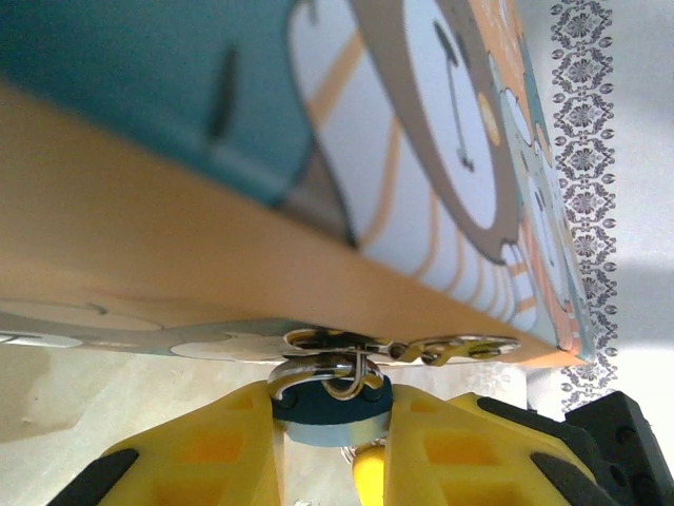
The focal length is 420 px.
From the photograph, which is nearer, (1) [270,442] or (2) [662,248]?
(1) [270,442]

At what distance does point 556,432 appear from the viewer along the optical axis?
125 millimetres

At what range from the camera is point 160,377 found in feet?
0.384

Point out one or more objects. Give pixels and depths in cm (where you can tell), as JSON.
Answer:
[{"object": "orange-sided bear-print box", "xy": [316, 158]}, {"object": "padlock", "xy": [331, 410], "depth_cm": 8.2}, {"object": "silvery shackle", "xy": [329, 371], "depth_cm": 8.0}]

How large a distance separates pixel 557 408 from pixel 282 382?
0.669m

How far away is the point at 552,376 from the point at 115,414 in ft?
2.146

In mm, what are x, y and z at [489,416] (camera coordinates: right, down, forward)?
(48, 48, 124)

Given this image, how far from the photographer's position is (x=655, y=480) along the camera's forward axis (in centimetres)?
12.4

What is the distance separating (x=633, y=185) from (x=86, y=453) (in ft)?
2.133

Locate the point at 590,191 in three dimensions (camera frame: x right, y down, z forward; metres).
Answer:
(0.359, -0.090, 0.567)

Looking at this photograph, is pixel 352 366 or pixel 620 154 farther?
pixel 620 154

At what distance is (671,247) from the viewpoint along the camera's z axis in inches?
20.59

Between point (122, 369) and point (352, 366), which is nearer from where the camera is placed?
point (352, 366)

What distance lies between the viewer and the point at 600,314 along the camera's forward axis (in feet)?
1.879

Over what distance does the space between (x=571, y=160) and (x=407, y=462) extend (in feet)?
2.061

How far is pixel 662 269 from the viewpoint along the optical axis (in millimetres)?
530

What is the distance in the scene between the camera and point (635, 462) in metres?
0.131

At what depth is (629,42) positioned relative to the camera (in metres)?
0.527
